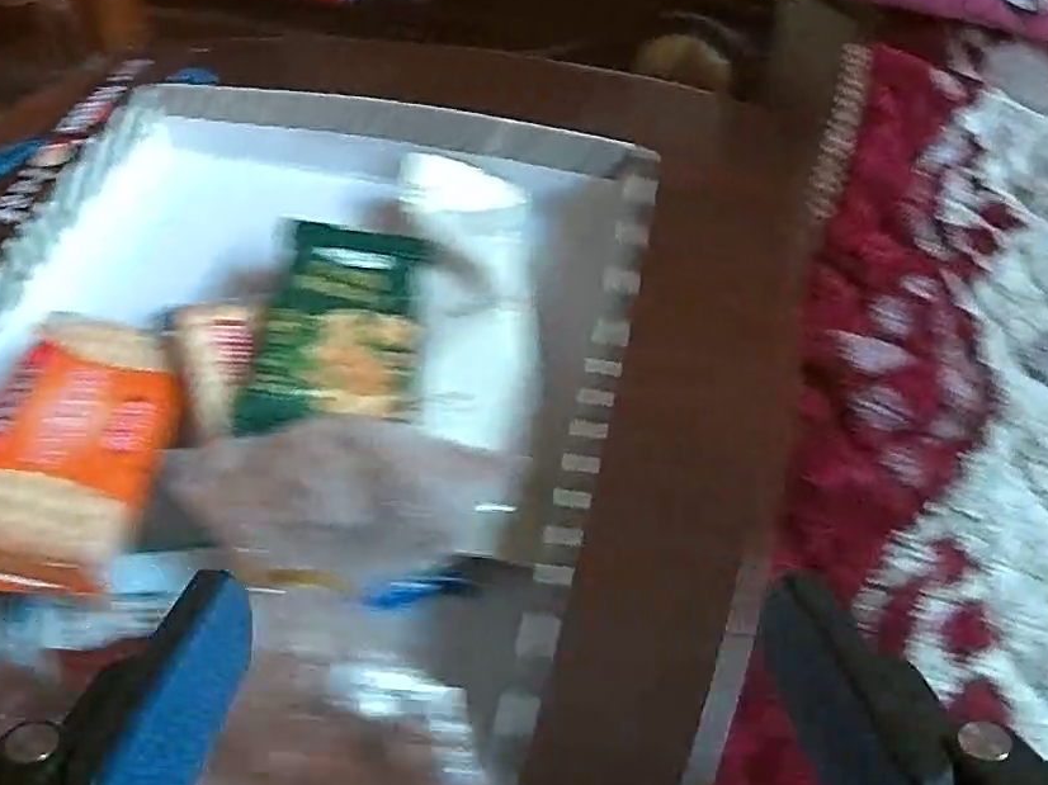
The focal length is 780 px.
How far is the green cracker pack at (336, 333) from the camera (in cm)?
24.4
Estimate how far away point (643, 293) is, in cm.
29.5
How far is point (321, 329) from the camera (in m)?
0.234
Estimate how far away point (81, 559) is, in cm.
17.2
